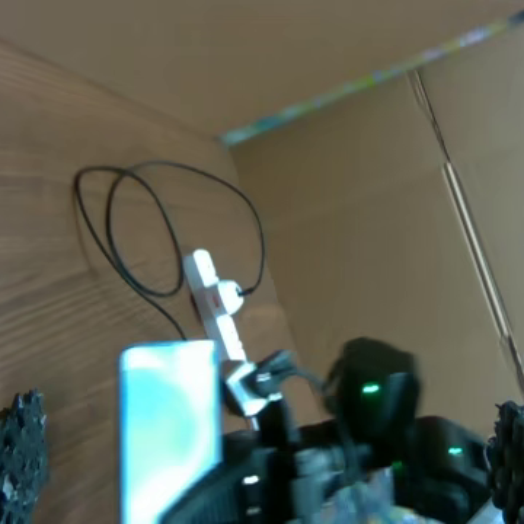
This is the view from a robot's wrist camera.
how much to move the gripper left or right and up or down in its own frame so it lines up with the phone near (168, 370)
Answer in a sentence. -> It's 0.075 metres to the left and 0.141 metres down in the gripper's frame.
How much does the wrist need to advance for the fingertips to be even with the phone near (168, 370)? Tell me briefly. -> Approx. 0.194 metres.
